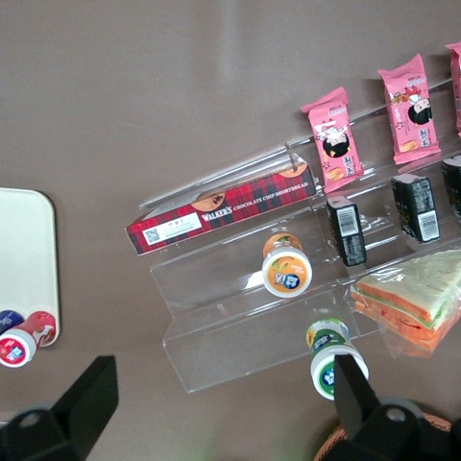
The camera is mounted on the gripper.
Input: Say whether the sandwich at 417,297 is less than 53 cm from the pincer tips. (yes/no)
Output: yes
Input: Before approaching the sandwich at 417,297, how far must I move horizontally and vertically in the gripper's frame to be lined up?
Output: right 16.1 cm and down 3.1 cm
